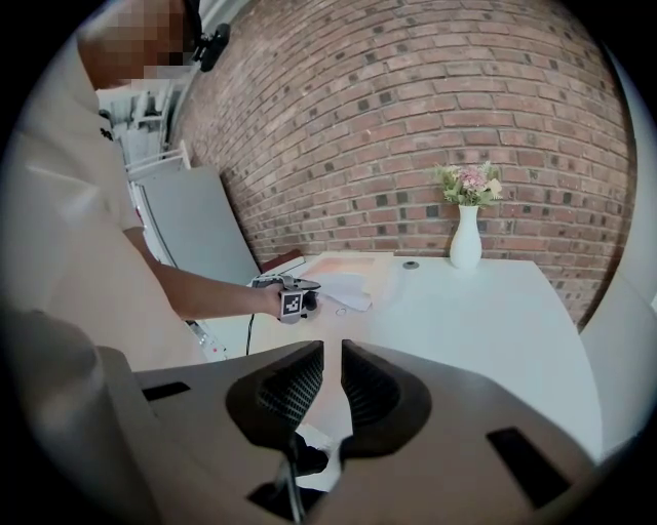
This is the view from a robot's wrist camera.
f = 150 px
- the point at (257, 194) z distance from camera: 919 mm
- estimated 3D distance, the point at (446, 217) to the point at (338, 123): 555 mm
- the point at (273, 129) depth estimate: 631 mm
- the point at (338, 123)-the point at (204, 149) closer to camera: The point at (338, 123)
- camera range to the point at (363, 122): 457 mm
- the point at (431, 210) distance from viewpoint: 505 mm
